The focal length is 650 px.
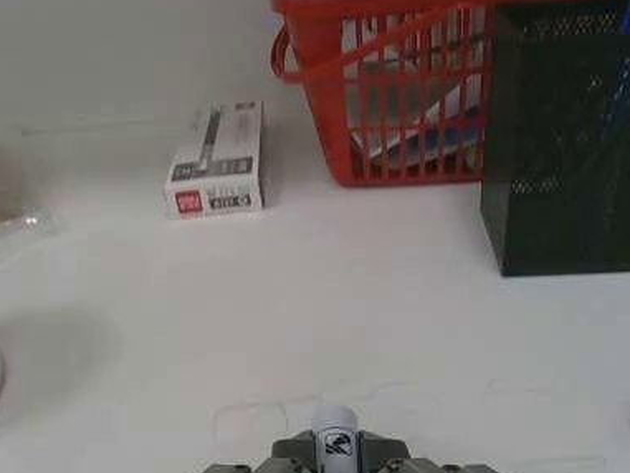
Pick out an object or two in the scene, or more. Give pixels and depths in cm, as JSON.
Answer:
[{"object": "pen", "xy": [334, 444], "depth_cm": 19.4}]

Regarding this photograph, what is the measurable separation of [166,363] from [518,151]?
177 mm

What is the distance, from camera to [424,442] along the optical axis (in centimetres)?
22.7

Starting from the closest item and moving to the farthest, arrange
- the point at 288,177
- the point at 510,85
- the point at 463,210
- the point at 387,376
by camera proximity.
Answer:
the point at 387,376 → the point at 510,85 → the point at 463,210 → the point at 288,177

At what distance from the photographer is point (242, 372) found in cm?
26.9

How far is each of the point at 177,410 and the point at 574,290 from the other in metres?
0.186

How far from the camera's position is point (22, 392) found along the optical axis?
27.1cm

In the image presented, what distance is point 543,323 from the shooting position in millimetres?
280

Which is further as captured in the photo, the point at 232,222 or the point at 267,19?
the point at 267,19

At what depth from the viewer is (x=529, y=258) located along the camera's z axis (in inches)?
12.03

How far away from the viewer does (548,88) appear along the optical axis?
0.876ft

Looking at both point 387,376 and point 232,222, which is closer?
point 387,376

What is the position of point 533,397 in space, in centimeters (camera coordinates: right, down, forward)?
(8.3, 6.1, 24.1)

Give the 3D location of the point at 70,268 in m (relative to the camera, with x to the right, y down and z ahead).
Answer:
(-0.137, 0.018, 0.359)

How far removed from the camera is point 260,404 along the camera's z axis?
0.826ft

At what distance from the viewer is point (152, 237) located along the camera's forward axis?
38.1cm

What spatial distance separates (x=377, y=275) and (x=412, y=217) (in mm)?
62
